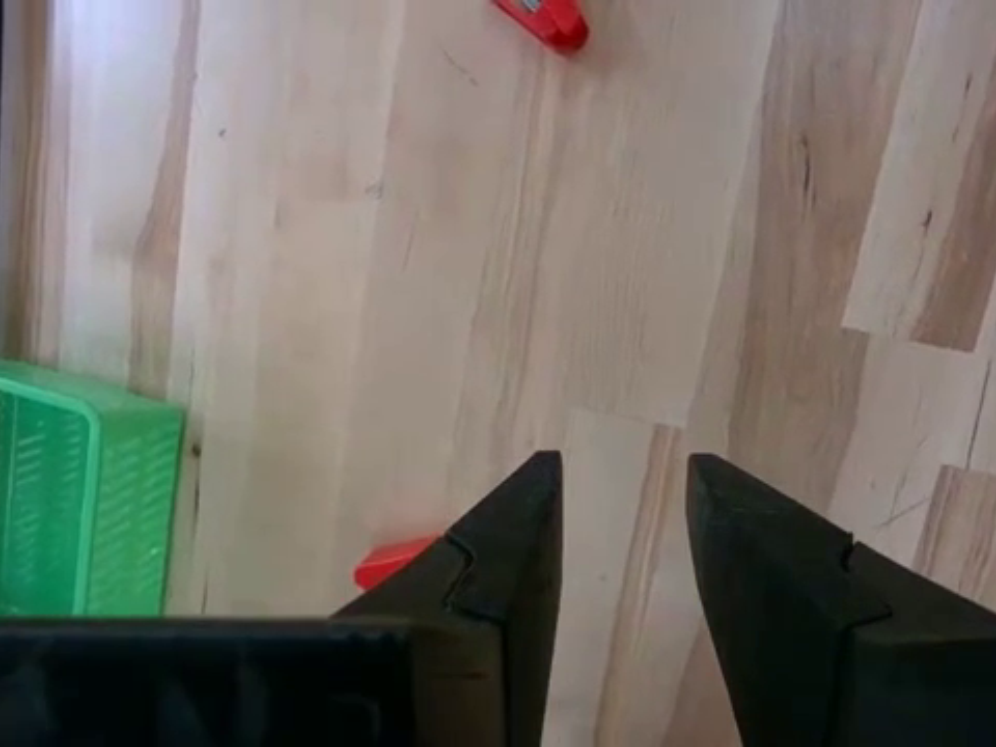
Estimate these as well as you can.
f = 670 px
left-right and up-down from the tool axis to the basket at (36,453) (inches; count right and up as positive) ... [-10.2, -3.3]
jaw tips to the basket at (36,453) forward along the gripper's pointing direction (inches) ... 7.2
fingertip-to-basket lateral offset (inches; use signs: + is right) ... -10.2
